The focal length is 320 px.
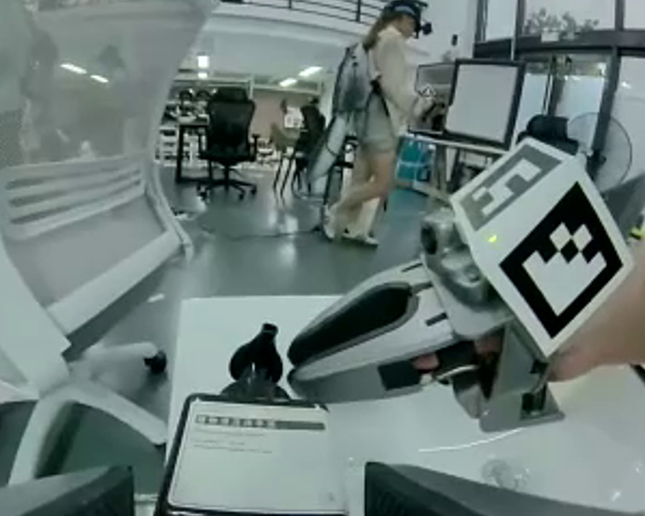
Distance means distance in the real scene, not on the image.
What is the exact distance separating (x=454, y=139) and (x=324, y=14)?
14.575 ft

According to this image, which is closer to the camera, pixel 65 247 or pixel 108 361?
pixel 65 247

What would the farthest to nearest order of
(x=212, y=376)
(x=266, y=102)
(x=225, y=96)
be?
(x=266, y=102), (x=225, y=96), (x=212, y=376)

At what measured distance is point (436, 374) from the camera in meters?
0.180

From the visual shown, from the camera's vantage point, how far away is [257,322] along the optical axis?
1.028ft

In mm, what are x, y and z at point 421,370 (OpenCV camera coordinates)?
(58, 62, 179)

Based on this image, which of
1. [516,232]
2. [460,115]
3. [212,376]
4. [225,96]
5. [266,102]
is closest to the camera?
[516,232]

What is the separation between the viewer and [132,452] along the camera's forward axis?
0.555m

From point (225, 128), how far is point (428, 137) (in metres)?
2.095

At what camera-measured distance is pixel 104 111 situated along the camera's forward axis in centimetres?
39.2

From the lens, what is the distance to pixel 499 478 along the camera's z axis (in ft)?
1.030

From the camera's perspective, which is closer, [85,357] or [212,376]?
[212,376]

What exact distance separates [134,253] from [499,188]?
496 millimetres

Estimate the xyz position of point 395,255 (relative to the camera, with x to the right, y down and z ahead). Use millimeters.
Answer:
(526, -20, 2394)

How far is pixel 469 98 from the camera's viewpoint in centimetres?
172.4

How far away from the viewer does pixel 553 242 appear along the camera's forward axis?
0.138m

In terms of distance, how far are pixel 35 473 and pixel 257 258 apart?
1.653 meters

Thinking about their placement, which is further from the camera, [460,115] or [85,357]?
[460,115]

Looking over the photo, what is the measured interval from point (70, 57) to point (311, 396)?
0.434 meters

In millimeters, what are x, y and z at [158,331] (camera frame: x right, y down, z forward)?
(-588, 258, 1059)

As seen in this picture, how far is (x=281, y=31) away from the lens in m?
4.715

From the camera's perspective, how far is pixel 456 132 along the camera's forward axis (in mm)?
1815

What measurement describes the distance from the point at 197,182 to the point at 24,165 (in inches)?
136.16
